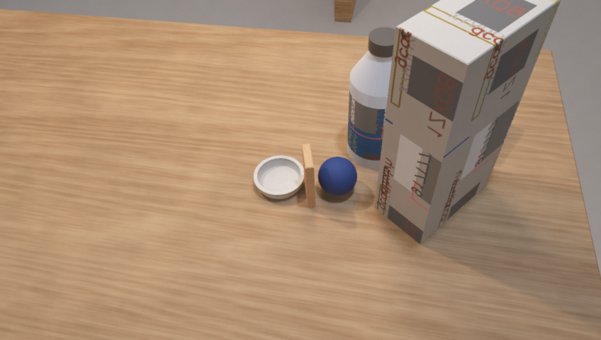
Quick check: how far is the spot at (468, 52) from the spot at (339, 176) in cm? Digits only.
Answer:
20.5
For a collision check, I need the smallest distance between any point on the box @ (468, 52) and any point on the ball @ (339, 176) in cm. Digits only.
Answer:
2.6
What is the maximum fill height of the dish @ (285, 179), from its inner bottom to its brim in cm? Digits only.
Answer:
1.0
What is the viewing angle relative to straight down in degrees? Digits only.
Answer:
40
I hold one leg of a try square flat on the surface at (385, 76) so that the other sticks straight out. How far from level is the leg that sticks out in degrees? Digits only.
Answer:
31
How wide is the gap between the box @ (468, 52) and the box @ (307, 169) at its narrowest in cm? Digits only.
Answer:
6.2
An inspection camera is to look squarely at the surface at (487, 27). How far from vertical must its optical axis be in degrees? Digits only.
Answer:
0
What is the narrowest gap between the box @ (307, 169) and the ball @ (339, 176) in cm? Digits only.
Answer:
0.6
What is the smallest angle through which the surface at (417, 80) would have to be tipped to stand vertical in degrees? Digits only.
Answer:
0
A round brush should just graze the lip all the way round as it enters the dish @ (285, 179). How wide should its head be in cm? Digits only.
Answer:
4.8
